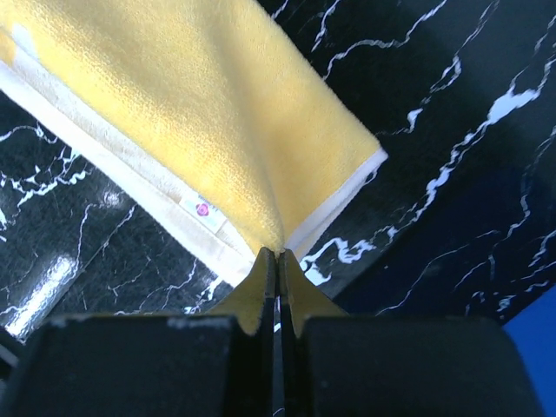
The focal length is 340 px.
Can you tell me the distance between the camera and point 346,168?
0.580 ft

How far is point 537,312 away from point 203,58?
0.241 meters

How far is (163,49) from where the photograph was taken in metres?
0.154

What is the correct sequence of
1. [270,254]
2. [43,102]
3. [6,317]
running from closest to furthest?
[270,254]
[43,102]
[6,317]

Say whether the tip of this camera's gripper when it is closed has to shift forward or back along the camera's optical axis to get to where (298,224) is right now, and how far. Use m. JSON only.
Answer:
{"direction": "forward", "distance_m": 0.023}

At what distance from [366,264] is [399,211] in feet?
0.133

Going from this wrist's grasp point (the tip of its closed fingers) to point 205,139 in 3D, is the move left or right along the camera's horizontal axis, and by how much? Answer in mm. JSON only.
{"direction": "left", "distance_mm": 30}

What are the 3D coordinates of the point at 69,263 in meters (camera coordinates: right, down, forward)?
(-0.154, 0.037, 0.245)

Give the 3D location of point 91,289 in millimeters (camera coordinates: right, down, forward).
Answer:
(-139, 57, 248)

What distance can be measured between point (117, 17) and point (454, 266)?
231mm

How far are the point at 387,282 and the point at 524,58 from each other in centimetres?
15.2

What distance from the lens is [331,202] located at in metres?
0.176

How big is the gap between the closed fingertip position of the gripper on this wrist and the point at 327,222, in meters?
0.044

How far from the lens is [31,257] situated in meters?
0.247

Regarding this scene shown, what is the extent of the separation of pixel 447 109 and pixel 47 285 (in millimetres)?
300

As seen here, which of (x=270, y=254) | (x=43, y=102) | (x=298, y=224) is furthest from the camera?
(x=43, y=102)

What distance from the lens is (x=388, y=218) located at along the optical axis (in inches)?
8.46

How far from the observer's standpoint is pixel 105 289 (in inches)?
9.71

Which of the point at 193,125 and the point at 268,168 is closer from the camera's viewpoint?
the point at 193,125

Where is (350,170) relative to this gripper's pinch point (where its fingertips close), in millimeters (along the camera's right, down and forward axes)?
(38, -41, 28)

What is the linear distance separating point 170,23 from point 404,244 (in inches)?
7.12

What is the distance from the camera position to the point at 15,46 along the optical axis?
0.201 meters

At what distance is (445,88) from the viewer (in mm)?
195

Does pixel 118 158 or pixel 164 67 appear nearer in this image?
pixel 164 67

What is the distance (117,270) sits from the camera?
24.2cm

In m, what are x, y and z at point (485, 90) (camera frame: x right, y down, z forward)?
(0.117, -0.070, 0.194)

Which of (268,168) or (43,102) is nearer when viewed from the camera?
(268,168)
